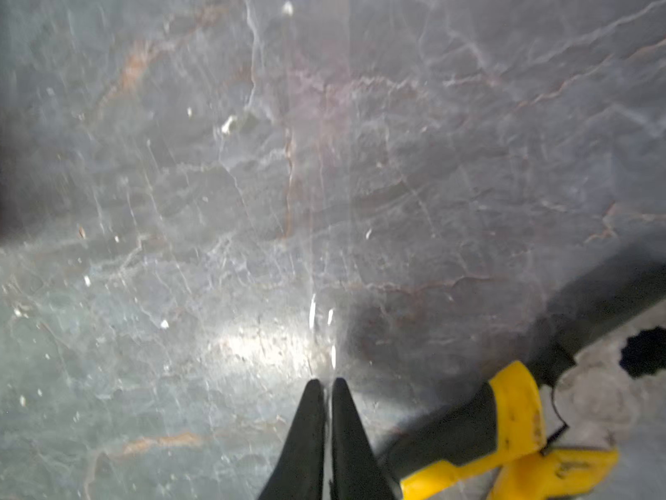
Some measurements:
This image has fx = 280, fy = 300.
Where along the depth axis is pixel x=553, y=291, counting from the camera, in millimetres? ~94 mm.
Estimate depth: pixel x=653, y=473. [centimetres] ~9.2 cm.
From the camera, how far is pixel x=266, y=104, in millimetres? ~112 mm.
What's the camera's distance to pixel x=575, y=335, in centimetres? ~8.7 cm.
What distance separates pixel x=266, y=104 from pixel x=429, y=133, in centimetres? ~6.5 cm.
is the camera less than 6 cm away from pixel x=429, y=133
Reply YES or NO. NO.
